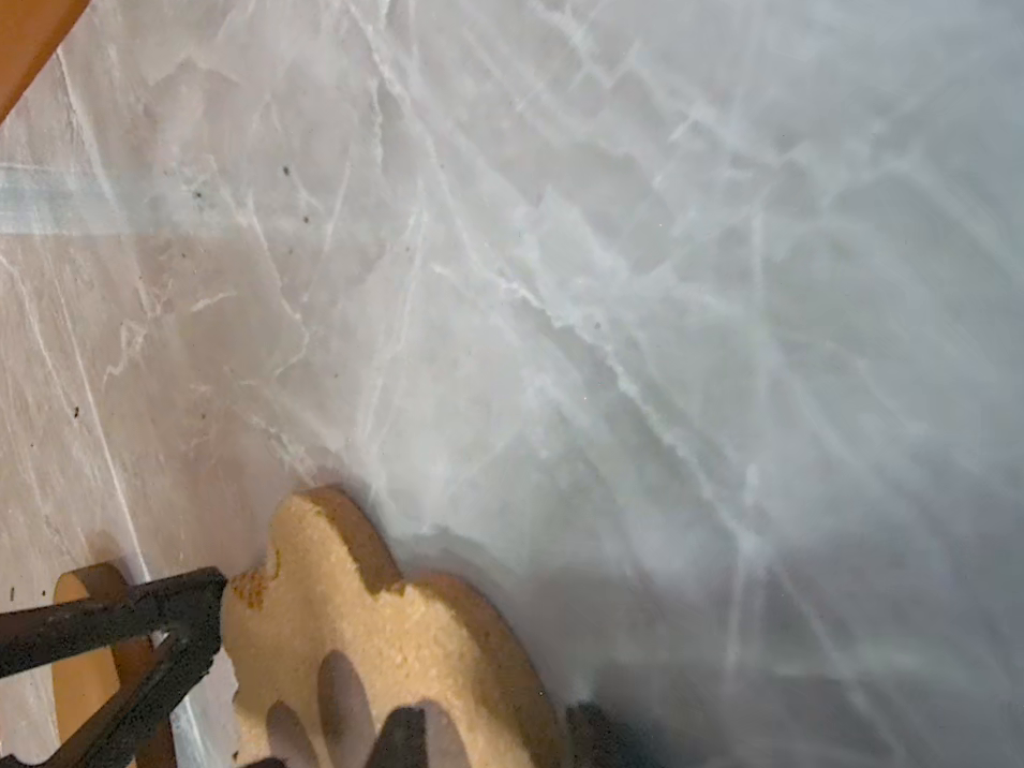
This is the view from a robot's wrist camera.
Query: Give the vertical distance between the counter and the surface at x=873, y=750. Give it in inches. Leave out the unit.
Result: 0.0
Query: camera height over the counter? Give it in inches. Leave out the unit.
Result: 2.8
